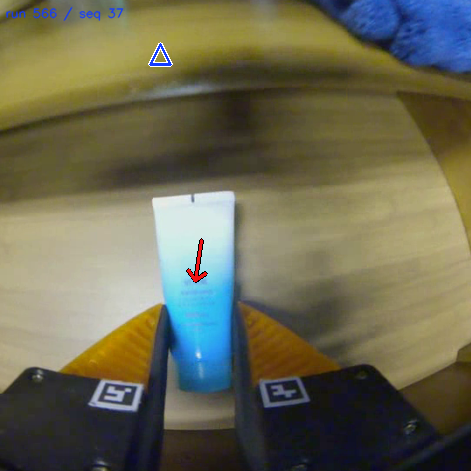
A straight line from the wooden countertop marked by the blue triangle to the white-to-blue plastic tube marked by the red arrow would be 5 inches long.
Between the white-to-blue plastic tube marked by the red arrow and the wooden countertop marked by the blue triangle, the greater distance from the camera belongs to the white-to-blue plastic tube.
